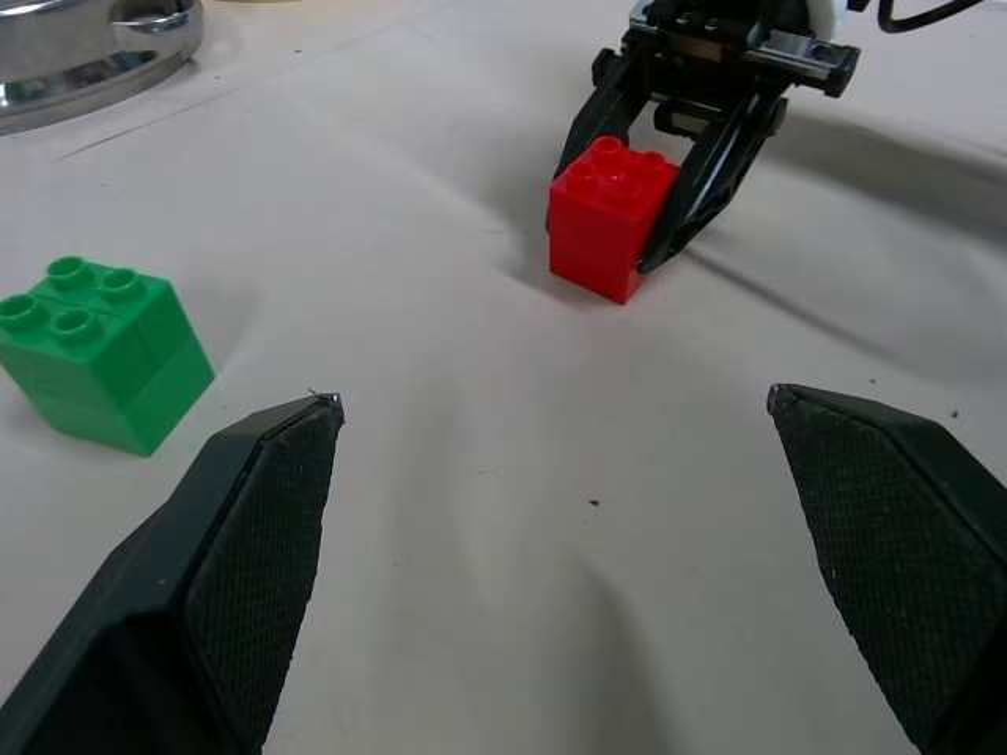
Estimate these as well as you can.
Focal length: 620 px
need width of the red cube seen at (x=612, y=214)
Around 3.4cm.
The red cube seen at (x=612, y=214) — how long is it?
Around 4.8cm.
Guess how far the red cube seen at (x=612, y=214) is from the lens.
Around 19.0cm.
So how far away from us is the green cube seen at (x=103, y=354) in this picture?
Around 14.8cm.
